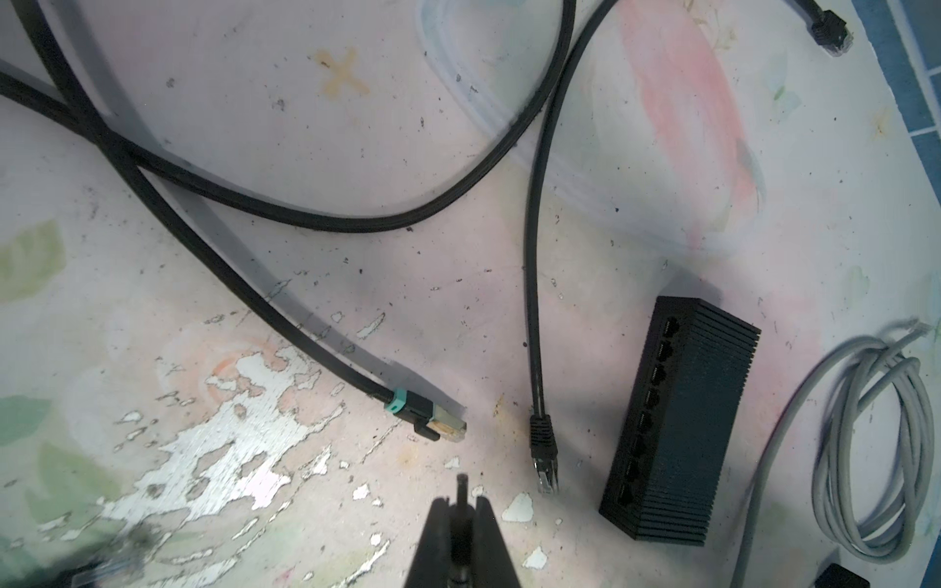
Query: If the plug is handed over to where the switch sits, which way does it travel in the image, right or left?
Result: Right
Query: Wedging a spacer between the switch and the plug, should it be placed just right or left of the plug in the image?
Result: Right
